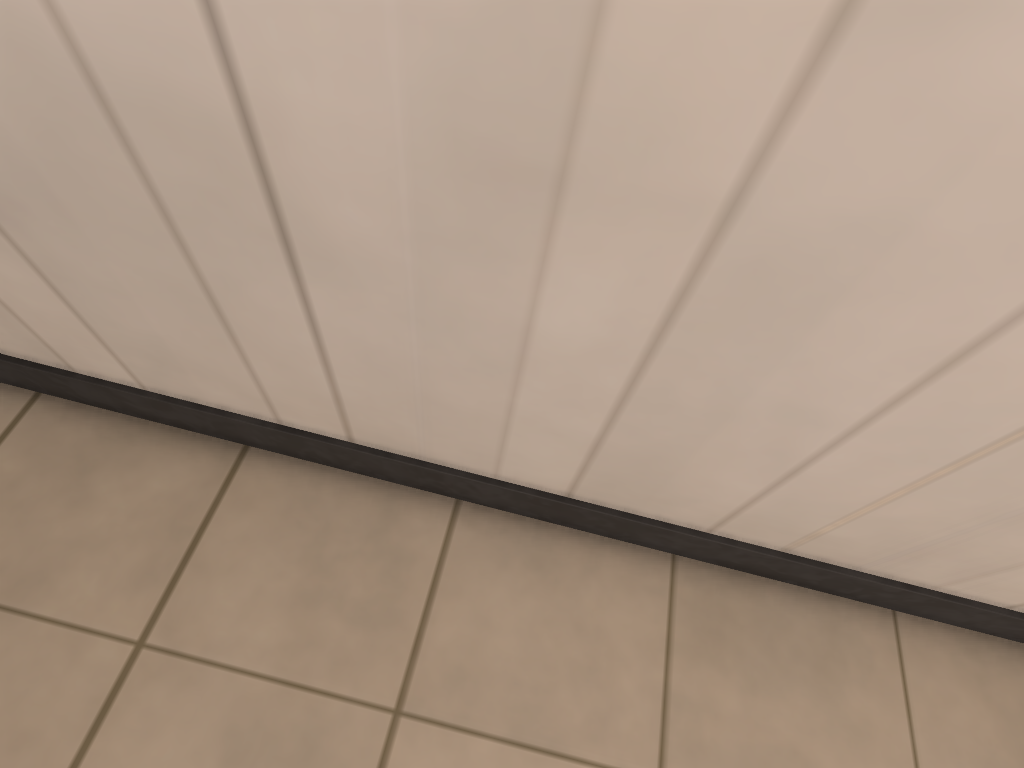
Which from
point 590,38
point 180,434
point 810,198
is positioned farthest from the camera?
point 180,434

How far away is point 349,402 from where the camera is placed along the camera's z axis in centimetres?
64.7

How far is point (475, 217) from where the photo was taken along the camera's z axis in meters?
0.37

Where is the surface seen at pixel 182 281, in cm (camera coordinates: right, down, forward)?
(-30.9, -9.6, 51.2)

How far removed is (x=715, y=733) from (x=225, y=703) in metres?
0.61

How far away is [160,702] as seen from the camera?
648mm

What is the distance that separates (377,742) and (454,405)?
41.8 cm

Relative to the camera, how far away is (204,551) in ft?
2.43

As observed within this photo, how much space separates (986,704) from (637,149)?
92.5 centimetres

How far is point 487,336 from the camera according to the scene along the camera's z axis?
0.48m

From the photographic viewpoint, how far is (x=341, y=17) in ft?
0.92

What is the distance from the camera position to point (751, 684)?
728mm

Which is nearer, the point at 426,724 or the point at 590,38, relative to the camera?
the point at 590,38

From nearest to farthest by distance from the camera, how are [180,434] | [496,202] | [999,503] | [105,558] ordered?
[496,202] < [999,503] < [105,558] < [180,434]

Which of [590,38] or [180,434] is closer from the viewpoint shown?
[590,38]

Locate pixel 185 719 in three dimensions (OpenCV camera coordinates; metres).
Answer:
(-0.383, 0.394, 0.642)

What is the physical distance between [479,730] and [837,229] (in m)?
0.66

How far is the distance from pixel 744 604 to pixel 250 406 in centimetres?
73.8

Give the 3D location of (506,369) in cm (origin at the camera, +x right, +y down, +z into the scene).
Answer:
(-0.5, -1.4, 51.5)

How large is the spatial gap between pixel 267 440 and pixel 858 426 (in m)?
0.72

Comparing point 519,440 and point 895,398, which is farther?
point 519,440

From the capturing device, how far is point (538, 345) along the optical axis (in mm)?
473

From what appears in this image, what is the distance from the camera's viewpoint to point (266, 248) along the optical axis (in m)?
0.45
